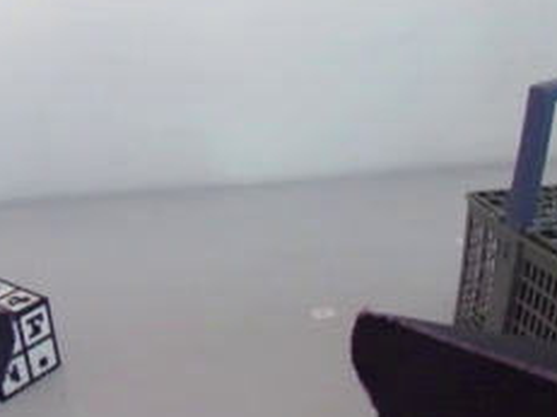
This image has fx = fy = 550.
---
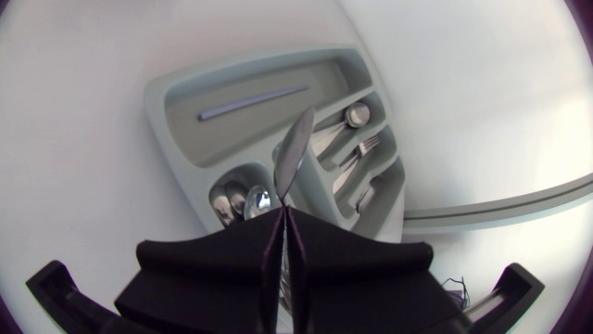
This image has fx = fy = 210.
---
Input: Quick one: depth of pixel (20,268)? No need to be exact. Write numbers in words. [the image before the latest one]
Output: Twenty-one inches.
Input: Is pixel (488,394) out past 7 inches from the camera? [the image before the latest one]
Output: No.
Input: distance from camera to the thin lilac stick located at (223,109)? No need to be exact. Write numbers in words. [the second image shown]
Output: Eight inches.
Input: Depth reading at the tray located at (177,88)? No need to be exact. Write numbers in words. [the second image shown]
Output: Six inches.
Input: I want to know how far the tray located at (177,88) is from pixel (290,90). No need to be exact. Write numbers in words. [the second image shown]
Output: Six inches.
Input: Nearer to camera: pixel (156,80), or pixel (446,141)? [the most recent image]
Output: Pixel (156,80).
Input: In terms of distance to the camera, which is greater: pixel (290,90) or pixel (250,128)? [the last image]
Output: Pixel (290,90).
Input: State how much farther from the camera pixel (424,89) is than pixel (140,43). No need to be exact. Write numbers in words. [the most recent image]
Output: Fourteen inches.
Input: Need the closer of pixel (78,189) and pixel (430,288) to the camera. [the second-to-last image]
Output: Pixel (430,288).
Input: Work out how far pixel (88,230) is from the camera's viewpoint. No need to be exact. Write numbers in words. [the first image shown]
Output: Twenty-five inches.
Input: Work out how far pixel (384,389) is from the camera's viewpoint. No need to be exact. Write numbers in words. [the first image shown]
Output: Four inches.
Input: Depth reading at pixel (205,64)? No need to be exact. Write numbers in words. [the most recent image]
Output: Six inches.
